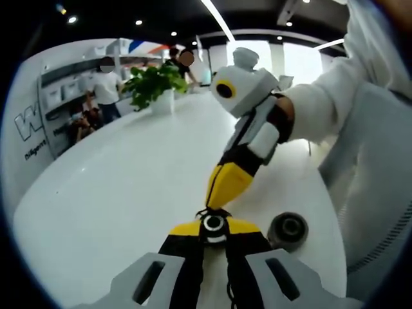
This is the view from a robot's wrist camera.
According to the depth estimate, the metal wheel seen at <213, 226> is 4.8 inches from the camera.
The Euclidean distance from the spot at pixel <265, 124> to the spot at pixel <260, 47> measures 210.1 inches.
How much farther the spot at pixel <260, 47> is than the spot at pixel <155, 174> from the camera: 124.3 inches.
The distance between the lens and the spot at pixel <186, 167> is 9.4 inches.
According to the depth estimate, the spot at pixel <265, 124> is 4.5 inches from the camera.
